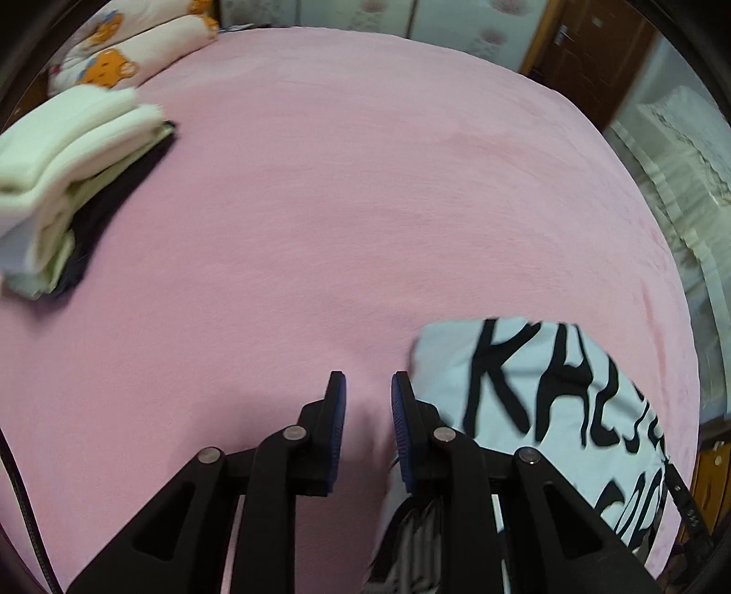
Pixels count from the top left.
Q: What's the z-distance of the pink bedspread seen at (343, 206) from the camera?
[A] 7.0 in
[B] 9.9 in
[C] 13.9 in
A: B
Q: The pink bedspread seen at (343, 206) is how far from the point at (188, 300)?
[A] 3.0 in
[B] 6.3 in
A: B
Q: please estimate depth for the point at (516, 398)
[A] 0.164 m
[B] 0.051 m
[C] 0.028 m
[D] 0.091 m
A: A
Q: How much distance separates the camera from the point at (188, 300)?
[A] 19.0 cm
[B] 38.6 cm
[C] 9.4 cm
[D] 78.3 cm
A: A
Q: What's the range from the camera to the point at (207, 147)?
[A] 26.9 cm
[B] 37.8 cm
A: A
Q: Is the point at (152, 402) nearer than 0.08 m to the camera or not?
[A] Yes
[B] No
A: B
